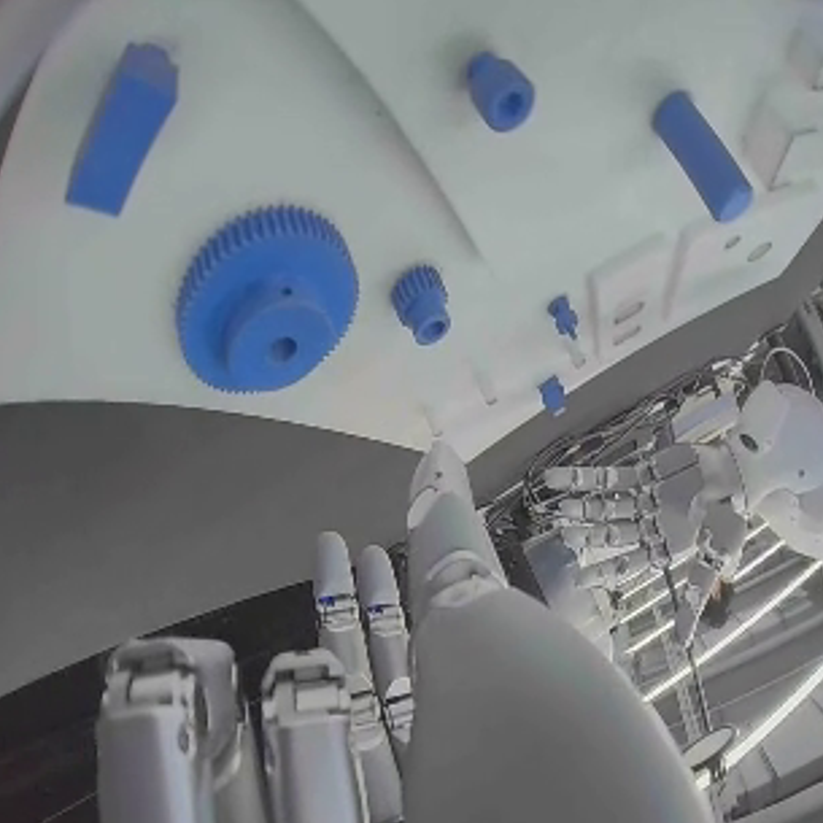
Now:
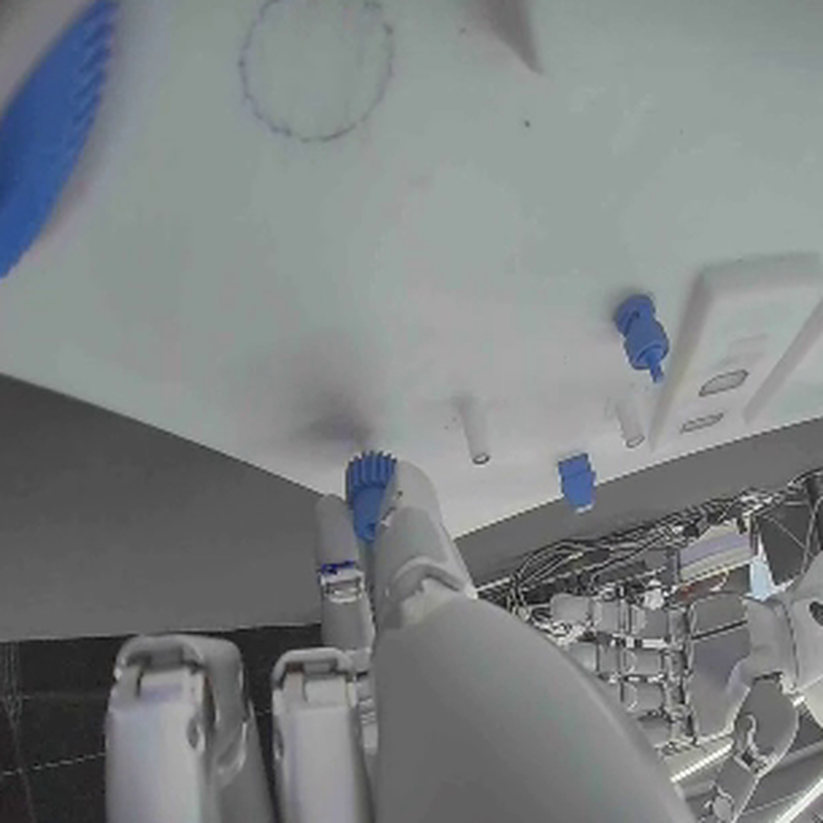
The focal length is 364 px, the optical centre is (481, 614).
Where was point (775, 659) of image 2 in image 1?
[726, 486]
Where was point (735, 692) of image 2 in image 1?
[695, 516]
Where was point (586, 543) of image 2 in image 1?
[581, 436]
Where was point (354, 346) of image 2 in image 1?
[424, 365]
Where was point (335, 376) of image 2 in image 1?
[414, 380]
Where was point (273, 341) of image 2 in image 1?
[389, 373]
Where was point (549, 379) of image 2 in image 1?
[520, 347]
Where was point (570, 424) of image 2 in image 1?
[539, 363]
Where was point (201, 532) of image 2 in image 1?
[318, 490]
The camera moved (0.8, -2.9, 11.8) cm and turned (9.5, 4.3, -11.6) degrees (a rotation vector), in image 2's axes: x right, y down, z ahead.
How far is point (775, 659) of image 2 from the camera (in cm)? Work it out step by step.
In image 1: (726, 486)
Lens distortion: too large to triangulate
Depth ≈ 21.6 cm
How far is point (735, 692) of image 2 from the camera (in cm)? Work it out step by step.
In image 1: (695, 516)
Lens distortion: too large to triangulate
Depth ≈ 22.5 cm
